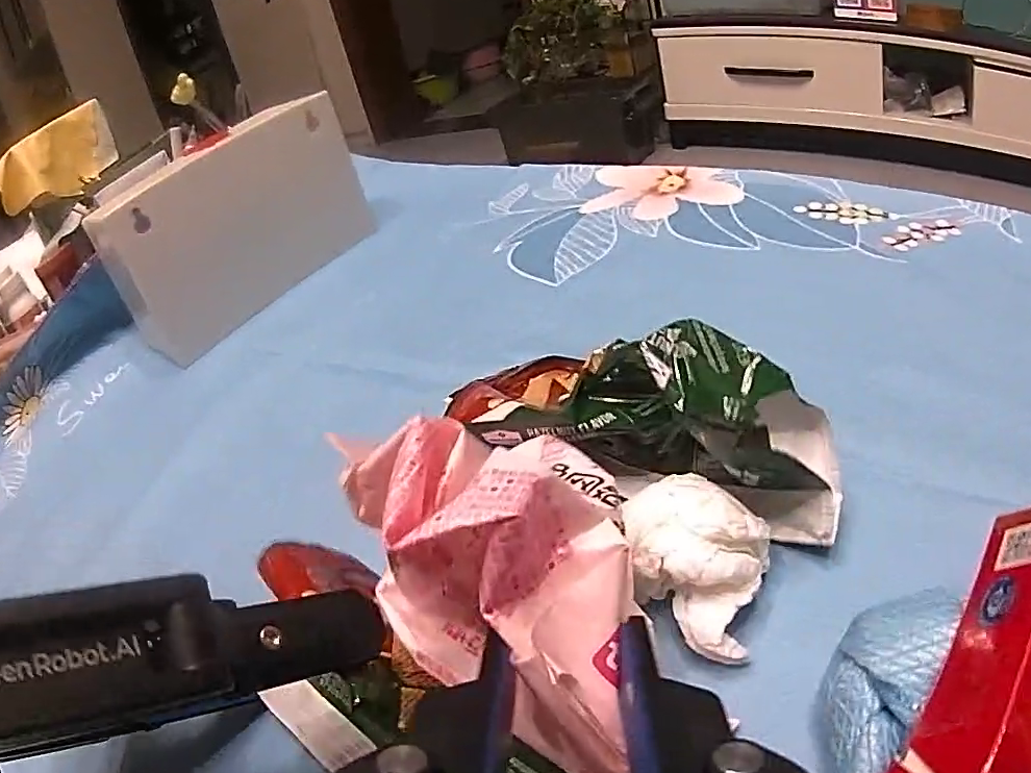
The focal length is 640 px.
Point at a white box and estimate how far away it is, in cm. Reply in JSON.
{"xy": [203, 243], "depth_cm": 33.8}
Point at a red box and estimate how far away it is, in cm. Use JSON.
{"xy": [1019, 722], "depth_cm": 9.1}
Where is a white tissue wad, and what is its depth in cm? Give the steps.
Position in the image: (695, 544)
Endpoints: (676, 619), (706, 479)
Size in pixels = sqrt((706 - 676)**2 + (619 - 479)**2) = 143 px
True size ~ 3.8 cm
Distance = focal length * true size / size in pixels = 640 * 3.8 / 143 = 17.0 cm
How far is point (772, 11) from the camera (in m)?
1.296
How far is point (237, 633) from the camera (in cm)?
10.8
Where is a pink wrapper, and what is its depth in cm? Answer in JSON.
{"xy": [509, 544], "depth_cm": 11.7}
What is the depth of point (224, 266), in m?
0.356
